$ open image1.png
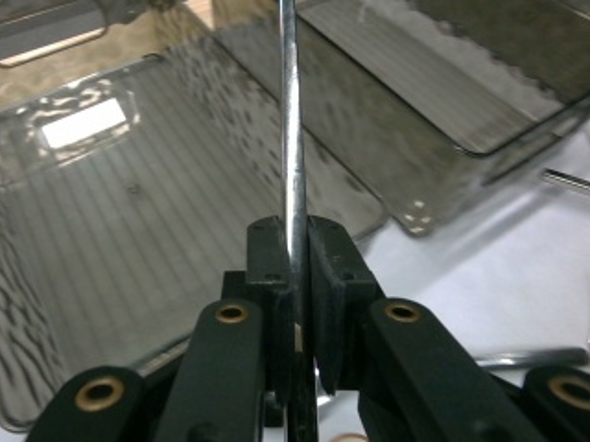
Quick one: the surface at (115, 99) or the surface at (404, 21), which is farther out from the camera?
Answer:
The surface at (404, 21)
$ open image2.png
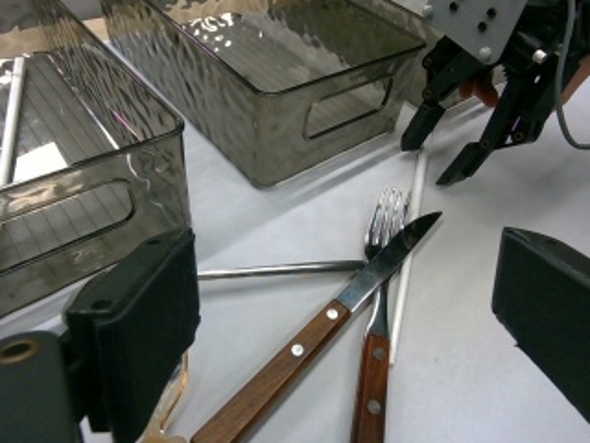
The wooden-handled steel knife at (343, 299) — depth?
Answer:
Roughly 0.221 meters
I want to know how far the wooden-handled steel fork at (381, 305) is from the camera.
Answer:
Roughly 0.225 meters
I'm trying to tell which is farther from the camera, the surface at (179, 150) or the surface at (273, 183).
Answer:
The surface at (273, 183)
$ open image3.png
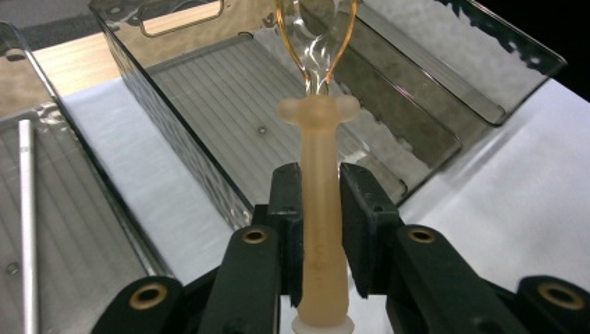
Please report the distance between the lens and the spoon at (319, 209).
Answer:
Roughly 0.084 meters
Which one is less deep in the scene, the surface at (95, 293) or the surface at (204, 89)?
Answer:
The surface at (95, 293)
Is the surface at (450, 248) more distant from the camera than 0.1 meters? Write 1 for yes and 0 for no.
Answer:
0
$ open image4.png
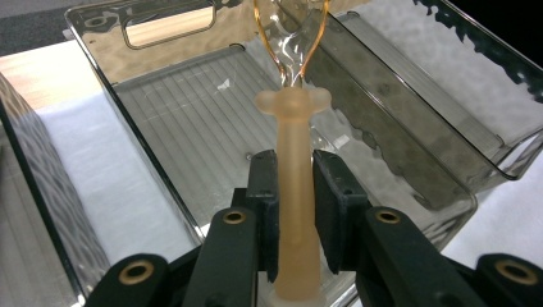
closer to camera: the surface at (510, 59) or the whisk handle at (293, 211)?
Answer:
The whisk handle at (293, 211)
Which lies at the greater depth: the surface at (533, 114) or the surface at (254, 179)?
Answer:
The surface at (533, 114)
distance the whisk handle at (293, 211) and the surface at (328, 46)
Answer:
Roughly 0.214 meters
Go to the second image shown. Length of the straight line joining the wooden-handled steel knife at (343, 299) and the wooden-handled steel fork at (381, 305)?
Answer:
Roughly 0.022 meters
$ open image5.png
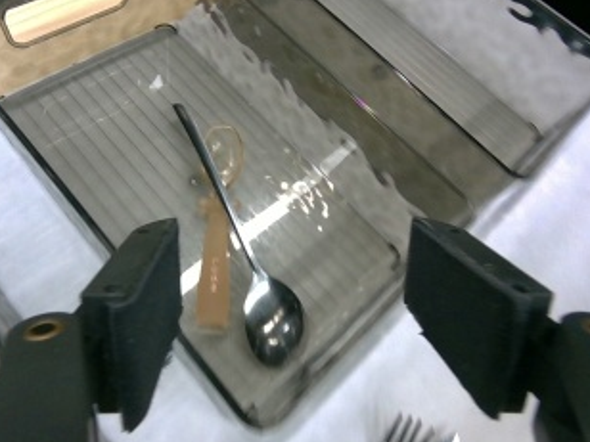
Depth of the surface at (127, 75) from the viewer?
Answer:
Roughly 0.291 meters
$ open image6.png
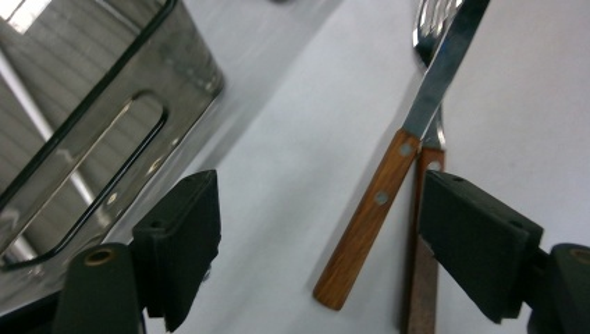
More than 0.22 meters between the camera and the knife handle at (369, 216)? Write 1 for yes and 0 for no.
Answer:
0
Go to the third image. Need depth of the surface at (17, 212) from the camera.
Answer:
Roughly 0.212 meters
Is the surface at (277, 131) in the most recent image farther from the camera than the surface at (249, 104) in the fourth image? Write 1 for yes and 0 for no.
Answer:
0
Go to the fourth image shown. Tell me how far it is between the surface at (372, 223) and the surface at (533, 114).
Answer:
Roughly 0.327 meters
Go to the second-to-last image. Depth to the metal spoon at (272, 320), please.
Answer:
Roughly 0.239 meters
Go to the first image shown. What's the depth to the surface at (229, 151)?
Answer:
Roughly 0.274 meters
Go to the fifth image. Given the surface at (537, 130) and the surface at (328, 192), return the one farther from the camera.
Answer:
The surface at (537, 130)
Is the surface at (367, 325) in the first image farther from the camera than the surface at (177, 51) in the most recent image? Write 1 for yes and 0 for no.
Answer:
0
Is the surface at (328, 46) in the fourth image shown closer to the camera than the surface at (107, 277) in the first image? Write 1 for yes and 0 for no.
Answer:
0
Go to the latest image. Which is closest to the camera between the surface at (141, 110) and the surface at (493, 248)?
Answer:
The surface at (493, 248)
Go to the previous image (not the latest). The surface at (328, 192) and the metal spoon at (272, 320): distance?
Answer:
Roughly 0.098 meters
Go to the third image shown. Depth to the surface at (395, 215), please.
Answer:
Roughly 0.073 meters
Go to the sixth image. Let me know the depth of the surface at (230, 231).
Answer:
Roughly 0.163 meters
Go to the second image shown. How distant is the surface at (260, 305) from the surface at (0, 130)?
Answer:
Roughly 0.234 meters
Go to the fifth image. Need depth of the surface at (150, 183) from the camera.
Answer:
Roughly 0.261 meters
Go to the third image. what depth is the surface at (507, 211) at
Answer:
Roughly 0.285 meters
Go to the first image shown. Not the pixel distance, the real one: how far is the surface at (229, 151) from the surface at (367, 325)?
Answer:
Roughly 0.221 meters
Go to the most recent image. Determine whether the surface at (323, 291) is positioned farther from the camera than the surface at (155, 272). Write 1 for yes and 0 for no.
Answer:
1
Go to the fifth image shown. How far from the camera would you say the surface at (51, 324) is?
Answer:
Roughly 0.065 meters
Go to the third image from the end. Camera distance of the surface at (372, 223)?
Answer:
Roughly 0.067 meters
